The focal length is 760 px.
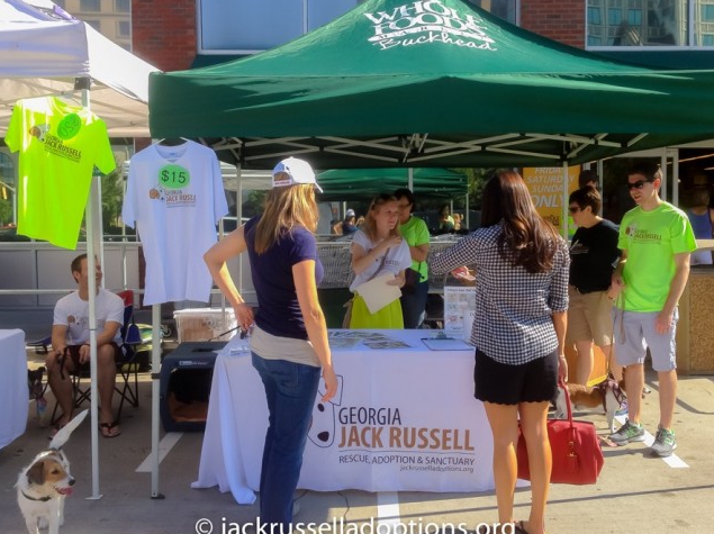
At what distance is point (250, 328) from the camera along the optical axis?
140 inches

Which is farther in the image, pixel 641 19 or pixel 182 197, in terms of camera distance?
pixel 641 19

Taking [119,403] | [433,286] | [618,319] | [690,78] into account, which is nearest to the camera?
[690,78]

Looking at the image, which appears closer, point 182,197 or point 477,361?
point 477,361

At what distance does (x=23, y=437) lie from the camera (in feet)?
18.5

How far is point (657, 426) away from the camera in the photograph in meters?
5.69

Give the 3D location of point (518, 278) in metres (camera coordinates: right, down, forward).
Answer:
(0.74, 0.05, 3.44)

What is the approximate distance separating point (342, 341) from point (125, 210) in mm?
1502

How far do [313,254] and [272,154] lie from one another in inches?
146

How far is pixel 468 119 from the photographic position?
406 centimetres

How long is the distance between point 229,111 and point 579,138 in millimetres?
3080

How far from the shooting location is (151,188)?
426 cm

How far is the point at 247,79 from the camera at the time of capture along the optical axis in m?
4.17

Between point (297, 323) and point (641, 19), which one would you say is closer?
point (297, 323)

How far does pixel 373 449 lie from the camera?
4.40 metres

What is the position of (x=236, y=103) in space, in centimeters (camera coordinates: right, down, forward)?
(-65, -89, 410)

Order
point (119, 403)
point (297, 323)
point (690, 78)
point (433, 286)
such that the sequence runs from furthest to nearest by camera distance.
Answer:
point (433, 286) → point (119, 403) → point (690, 78) → point (297, 323)

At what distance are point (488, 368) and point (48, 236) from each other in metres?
2.51

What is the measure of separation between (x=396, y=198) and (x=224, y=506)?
2.59 m

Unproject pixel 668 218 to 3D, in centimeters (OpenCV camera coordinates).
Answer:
(198, -31, 480)

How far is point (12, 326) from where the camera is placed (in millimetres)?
10215

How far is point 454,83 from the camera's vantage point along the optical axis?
407 cm

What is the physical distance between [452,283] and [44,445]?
202 inches
